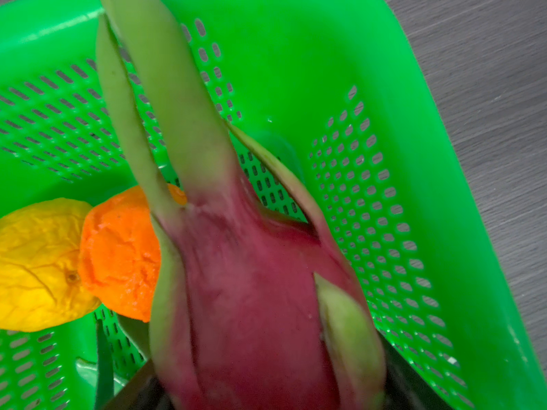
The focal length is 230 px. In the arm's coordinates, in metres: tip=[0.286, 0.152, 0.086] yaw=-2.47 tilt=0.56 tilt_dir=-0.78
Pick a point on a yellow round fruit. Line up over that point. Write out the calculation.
Yellow round fruit: pixel (22, 265)
Going straight down, the gripper lands at: (289, 290)
Error right in the image ≈ -0.136 m
Error up in the image ≈ 0.022 m
Image right, in the arm's axes = (cos(yaw), sin(yaw)) = (cos(-2.47), sin(-2.47)) = (-0.783, -0.622)
Image up, in the arm's axes = (-sin(yaw), cos(yaw)) = (0.622, -0.783)
Move = error right × image right + error up × image up = -0.136 × (-0.783, -0.622) + 0.022 × (0.622, -0.783) = (0.120, 0.067) m
New position = tip + move = (0.286, 0.152) + (0.120, 0.067) = (0.406, 0.219) m
Distance to move = √(0.120² + 0.067²) = 0.137 m
Lined up before the move (within 0.02 m)? 0.137 ≥ 0.02, so no
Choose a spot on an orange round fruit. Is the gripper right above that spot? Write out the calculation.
Orange round fruit: pixel (118, 255)
Going straight down, the gripper lands at: (289, 290)
Error right in the image ≈ -0.086 m
Error up in the image ≈ 0.029 m
Image right, in the arm's axes = (cos(yaw), sin(yaw)) = (cos(-2.47), sin(-2.47)) = (-0.783, -0.622)
Image up, in the arm's axes = (-sin(yaw), cos(yaw)) = (0.622, -0.783)
Move = error right × image right + error up × image up = -0.086 × (-0.783, -0.622) + 0.029 × (0.622, -0.783) = (0.085, 0.031) m
New position = tip + move = (0.286, 0.152) + (0.085, 0.031) = (0.371, 0.183) m
Distance to move = √(0.085² + 0.031²) = 0.090 m
Lined up (within 0.02 m)? 0.090 ≥ 0.02, so no
